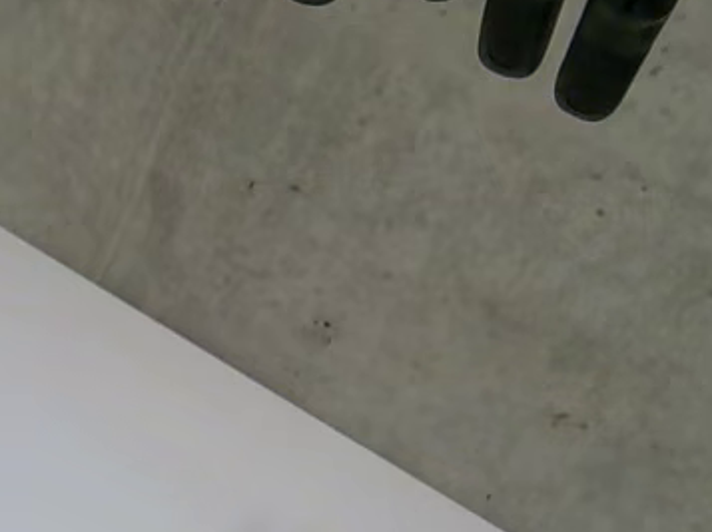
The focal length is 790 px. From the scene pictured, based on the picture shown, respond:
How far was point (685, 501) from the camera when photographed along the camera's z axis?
2.045ft

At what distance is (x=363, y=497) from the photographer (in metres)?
0.597

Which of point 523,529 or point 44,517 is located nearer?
point 44,517

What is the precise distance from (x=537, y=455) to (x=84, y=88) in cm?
50.2

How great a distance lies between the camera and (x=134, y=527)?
0.442 metres

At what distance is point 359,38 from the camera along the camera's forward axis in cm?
63.3

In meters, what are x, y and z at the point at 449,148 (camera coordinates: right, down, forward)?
(0.072, -0.092, 0.629)

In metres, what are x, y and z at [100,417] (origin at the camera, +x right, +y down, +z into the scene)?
(-0.176, 0.105, 0.527)

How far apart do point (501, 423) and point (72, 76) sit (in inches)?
18.92

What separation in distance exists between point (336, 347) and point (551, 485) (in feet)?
0.676

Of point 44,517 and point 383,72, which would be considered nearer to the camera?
point 44,517

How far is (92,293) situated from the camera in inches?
27.29

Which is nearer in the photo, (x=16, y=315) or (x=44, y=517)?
(x=44, y=517)

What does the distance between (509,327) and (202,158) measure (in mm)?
294

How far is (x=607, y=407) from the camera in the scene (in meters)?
0.628

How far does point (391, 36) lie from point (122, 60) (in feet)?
0.784

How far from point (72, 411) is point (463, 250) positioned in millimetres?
322

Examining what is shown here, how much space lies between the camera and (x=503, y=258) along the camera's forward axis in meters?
0.631

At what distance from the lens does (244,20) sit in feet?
2.139

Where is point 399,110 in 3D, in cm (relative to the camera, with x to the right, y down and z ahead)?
(3.4, -12.3, 63.4)

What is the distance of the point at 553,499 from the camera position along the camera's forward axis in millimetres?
647
